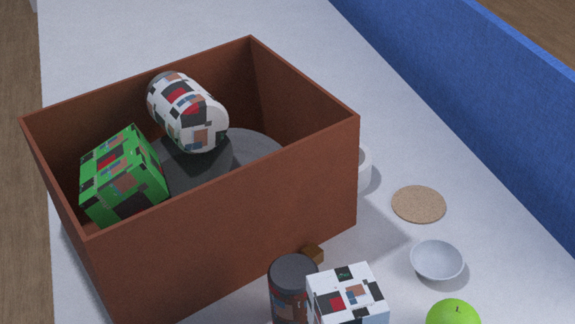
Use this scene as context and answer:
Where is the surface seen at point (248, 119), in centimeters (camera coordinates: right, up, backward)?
(-7.4, 8.0, -111.5)

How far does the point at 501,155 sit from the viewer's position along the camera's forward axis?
108.7 centimetres

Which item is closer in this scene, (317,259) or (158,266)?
(158,266)

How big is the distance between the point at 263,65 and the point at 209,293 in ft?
1.30

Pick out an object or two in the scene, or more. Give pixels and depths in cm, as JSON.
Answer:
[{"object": "block", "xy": [314, 252], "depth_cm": 89.4}, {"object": "coaster", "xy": [418, 204], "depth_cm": 99.1}, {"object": "bowl", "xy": [437, 259], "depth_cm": 89.9}, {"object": "box", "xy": [121, 178], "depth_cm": 76.5}]

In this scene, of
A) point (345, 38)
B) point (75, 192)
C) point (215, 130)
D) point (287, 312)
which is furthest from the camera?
point (345, 38)

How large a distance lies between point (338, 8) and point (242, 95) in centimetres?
71.1

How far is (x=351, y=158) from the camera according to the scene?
34.13 inches

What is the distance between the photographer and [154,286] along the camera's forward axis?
2.536ft

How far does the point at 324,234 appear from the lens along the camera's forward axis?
3.055 ft

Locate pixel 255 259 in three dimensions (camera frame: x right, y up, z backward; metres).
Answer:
(-0.047, -0.143, -0.865)

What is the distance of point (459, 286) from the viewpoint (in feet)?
2.83

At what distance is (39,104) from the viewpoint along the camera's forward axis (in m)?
2.41

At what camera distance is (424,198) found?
39.40 inches

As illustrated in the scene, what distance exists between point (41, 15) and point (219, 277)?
1.12 metres

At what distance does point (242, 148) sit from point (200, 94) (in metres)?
0.16

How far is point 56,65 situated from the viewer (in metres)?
1.41

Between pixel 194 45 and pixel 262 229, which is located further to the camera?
pixel 194 45
